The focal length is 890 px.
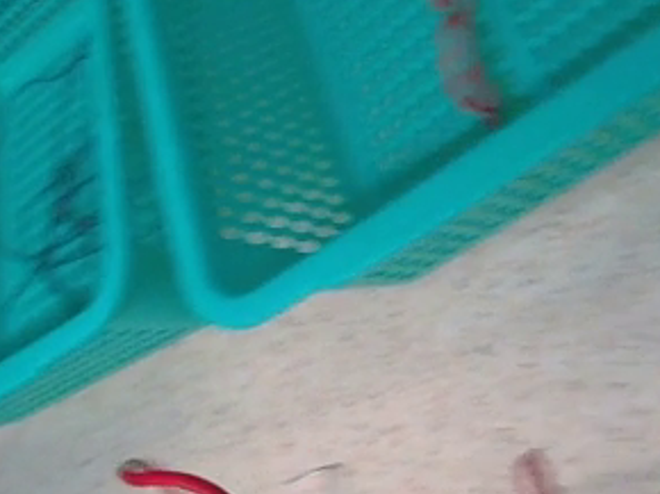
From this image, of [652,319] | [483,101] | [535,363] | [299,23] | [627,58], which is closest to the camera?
[627,58]

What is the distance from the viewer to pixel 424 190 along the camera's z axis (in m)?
0.287

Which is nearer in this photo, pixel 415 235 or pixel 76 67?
pixel 415 235

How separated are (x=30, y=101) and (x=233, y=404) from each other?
32.1 centimetres

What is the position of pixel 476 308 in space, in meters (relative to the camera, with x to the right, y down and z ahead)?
(0.062, 0.026, 0.386)

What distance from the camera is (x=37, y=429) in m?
0.544

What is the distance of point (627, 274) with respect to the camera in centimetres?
35.1

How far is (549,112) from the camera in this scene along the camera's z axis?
0.267m

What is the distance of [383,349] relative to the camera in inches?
16.05

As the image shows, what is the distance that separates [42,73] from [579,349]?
461mm

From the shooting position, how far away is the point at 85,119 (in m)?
0.595

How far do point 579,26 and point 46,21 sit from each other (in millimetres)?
411

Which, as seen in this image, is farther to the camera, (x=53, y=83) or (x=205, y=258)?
(x=53, y=83)

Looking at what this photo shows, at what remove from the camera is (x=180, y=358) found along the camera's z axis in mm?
485

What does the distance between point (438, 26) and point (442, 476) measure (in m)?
0.209

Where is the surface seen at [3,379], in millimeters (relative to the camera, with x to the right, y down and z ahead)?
(-151, 61, 400)

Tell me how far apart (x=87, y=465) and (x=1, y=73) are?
32.7cm

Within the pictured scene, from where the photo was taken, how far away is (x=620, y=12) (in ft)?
1.234

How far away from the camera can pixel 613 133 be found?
0.321m

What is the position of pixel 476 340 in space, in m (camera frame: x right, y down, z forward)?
(0.061, 0.039, 0.382)

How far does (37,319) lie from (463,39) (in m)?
0.325

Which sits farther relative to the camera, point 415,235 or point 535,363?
point 535,363

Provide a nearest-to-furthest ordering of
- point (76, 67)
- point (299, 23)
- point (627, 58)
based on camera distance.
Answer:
point (627, 58) < point (299, 23) < point (76, 67)
